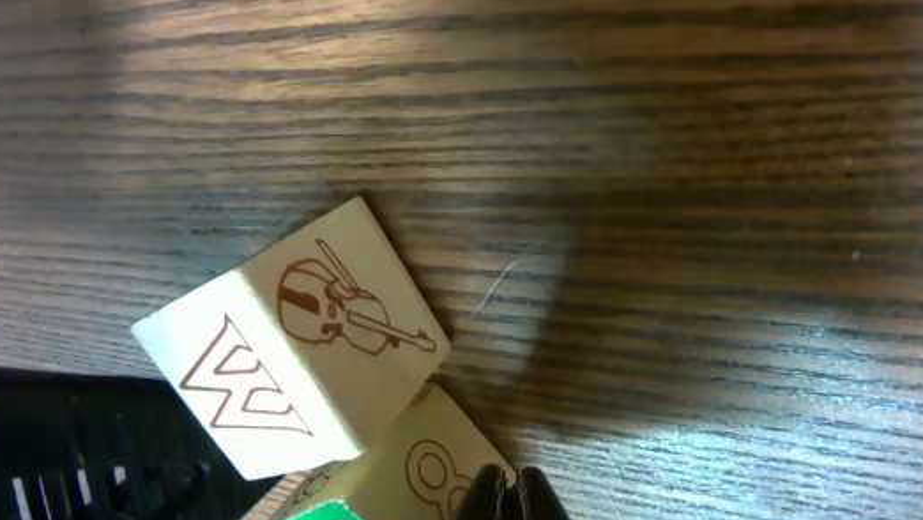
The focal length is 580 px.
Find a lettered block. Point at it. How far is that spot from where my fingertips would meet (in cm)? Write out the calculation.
Where the fingertips would meet: at (506, 498), depth ≈ 9.5 cm
Lettered block: at (297, 349), depth ≈ 7.4 cm
Ahead = object depth − fingertip depth = 7.4 − 9.5 = -2.1 cm
Right of the fingertips ≈ -2.7 cm
Down from the fingertips ≈ -2.7 cm
Straight-line distance = √(ahead² + right² + down²) = √((-2.1)² + (-2.7)² + (-2.7)²) = 4.4 cm
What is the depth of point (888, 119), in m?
0.06
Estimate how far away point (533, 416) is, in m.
0.10
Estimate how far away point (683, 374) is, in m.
0.09
